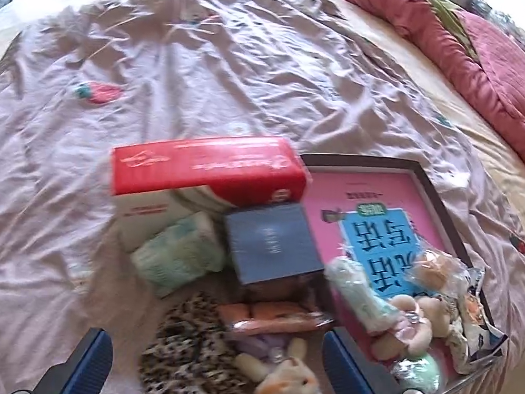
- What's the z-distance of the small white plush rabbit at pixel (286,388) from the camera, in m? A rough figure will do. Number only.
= 0.23
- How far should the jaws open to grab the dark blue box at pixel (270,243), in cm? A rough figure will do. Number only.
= 8
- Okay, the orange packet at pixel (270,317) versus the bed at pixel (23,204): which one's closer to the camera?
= orange packet
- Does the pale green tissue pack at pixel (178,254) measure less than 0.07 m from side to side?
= Yes.
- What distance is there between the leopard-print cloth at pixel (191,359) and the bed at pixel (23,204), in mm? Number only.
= 254
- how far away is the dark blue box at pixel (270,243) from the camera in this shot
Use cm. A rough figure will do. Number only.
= 27
